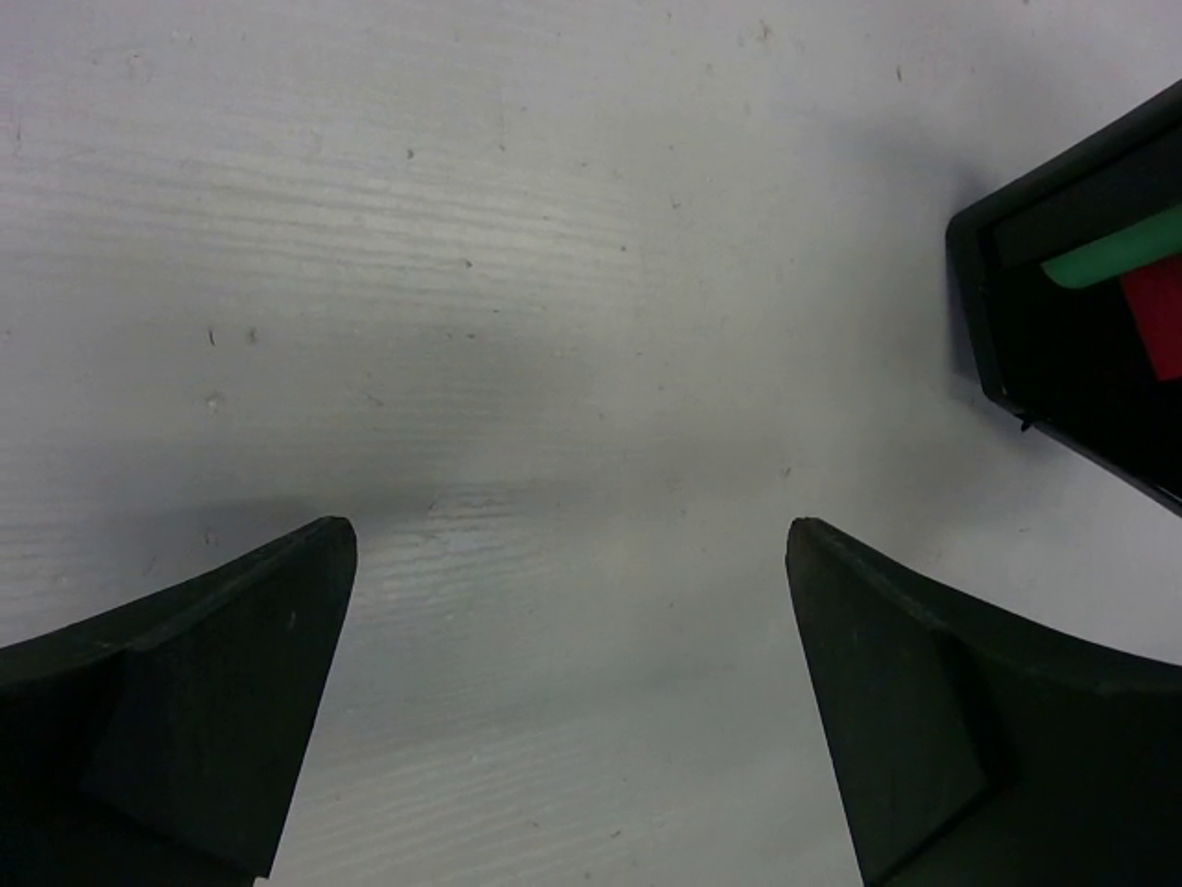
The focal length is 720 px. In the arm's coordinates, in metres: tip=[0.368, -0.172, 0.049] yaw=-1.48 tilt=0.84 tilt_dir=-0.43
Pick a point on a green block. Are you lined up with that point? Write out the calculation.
Green block: at (1118, 250)
Where the gripper would land if lowered straight down: (476, 517)
Gap right in the image ≈ 0.197 m
Gap up in the image ≈ 0.076 m
Image right, in the arm's axes = (cos(yaw), sin(yaw)) = (cos(-1.48), sin(-1.48)) = (0.091, -0.996)
Image up, in the arm's axes = (-sin(yaw), cos(yaw)) = (0.996, 0.091)
Move = gap right × image right + gap up × image up = 0.197 × (0.091, -0.996) + 0.076 × (0.996, 0.091) = (0.094, -0.189) m
Goal = tip + move = (0.368, -0.172) + (0.094, -0.189) = (0.462, -0.361) m
Distance to move = √(0.094² + (-0.189)²) = 0.211 m
Lined up (within 0.02 m)? 0.211 ≥ 0.02, so no
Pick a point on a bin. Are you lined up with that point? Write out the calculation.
Bin: at (1081, 370)
Where the gripper would land if lowered straight down: (476, 517)
Gap right in the image ≈ 0.211 m
Gap up in the image ≈ 0.037 m
Image right, in the arm's axes = (cos(yaw), sin(yaw)) = (cos(-1.48), sin(-1.48)) = (0.091, -0.996)
Image up, in the arm's axes = (-sin(yaw), cos(yaw)) = (0.996, 0.091)
Move = gap right × image right + gap up × image up = 0.211 × (0.091, -0.996) + 0.037 × (0.996, 0.091) = (0.056, -0.207) m
Goal = tip + move = (0.368, -0.172) + (0.056, -0.207) = (0.424, -0.379) m
Distance to move = √(0.056² + (-0.207)²) = 0.214 m
Lined up (within 0.02 m)? 0.214 ≥ 0.02, so no
